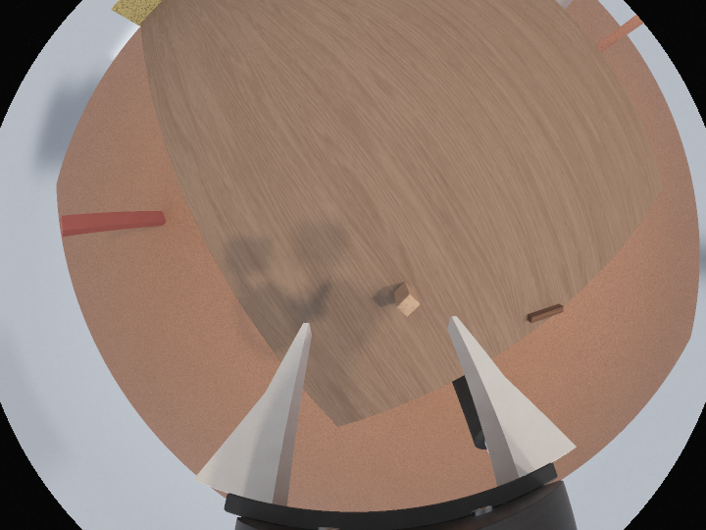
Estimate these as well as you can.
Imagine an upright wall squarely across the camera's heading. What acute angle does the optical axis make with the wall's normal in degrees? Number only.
78
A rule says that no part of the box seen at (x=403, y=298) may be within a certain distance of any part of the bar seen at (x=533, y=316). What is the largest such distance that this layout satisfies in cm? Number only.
17.2
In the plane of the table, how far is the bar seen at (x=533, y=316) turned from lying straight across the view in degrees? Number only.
12
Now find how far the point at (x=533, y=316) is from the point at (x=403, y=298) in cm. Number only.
19.6
